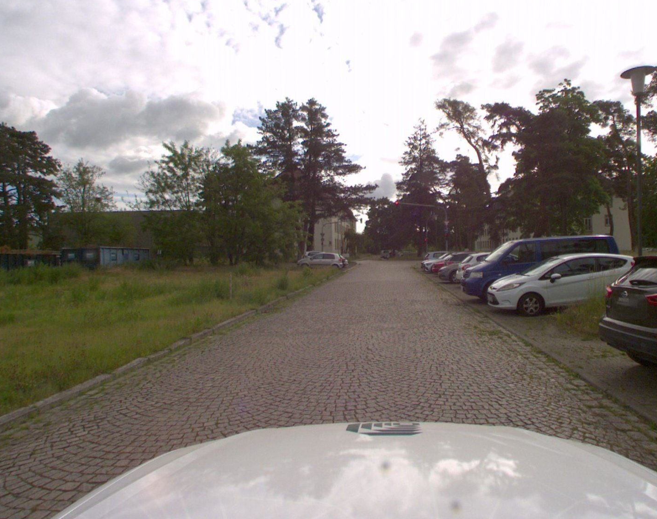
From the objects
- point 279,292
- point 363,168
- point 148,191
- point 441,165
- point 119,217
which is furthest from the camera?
point 441,165

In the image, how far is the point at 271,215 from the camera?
37.0 m

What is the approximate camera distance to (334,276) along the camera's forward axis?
98.4ft

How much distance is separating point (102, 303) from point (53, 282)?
36.8ft

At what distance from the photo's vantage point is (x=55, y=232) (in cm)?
6185

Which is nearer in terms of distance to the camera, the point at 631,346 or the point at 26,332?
the point at 631,346

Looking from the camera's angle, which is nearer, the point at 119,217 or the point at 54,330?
the point at 54,330

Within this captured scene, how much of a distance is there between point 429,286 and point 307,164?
3595 cm

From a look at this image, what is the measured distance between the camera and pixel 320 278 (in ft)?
80.8

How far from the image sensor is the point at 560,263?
10574 millimetres

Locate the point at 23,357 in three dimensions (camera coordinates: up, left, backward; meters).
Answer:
(-1.46, 4.56, -7.41)

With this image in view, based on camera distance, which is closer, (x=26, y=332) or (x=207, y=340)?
(x=207, y=340)

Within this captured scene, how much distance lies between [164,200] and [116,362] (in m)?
32.7

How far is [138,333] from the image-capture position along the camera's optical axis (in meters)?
8.54

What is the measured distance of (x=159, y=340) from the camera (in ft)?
26.5

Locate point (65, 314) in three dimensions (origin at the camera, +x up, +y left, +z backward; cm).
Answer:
(-127, 615, -1145)

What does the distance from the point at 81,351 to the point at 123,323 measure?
10.7 ft

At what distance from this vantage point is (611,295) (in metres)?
5.40

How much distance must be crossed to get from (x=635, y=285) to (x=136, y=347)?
23.7ft

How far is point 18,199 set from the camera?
223 feet

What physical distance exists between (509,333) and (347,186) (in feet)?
178

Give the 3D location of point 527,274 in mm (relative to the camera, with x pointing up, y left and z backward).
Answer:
(-389, -5106, -10935)

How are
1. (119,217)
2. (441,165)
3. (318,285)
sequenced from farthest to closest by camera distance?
(441,165)
(119,217)
(318,285)
